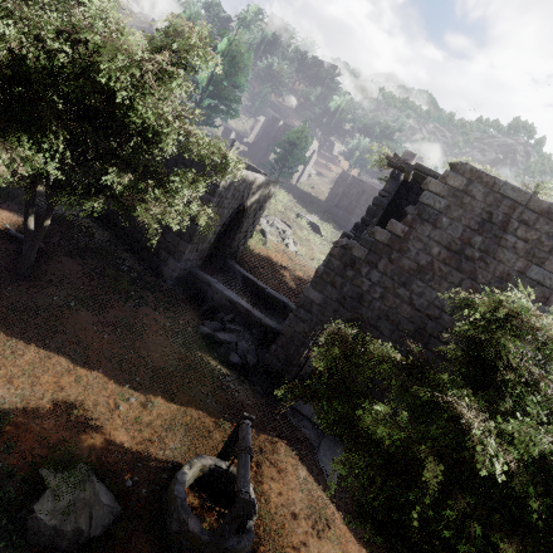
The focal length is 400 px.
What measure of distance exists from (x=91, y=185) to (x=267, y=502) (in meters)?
8.66

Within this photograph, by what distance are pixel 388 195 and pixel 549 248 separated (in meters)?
6.15

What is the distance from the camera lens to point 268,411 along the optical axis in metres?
13.4

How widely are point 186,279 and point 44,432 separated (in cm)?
912

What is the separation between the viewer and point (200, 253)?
1671 cm

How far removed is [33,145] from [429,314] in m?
11.7

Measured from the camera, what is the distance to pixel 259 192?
1842 cm

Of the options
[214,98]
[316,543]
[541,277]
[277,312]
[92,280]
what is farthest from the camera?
[214,98]

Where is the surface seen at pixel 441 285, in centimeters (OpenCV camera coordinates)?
(499, 20, 1262)

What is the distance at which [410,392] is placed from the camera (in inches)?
291

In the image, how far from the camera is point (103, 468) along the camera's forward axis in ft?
28.5

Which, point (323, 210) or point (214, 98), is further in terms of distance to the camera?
point (323, 210)

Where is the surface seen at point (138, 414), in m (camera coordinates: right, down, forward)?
(-3.42, 3.32, 10.23)

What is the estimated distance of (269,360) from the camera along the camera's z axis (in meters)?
14.8

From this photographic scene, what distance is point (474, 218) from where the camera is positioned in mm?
12046

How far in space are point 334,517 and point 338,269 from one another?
22.3 feet

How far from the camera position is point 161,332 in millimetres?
12947

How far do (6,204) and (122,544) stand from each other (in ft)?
40.0

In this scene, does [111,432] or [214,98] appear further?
[214,98]

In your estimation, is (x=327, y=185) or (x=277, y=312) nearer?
(x=277, y=312)

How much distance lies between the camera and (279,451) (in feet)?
38.0

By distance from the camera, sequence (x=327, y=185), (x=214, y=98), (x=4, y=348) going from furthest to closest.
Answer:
(x=327, y=185), (x=214, y=98), (x=4, y=348)

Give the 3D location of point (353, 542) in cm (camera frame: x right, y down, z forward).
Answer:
(192, 664, 1120)
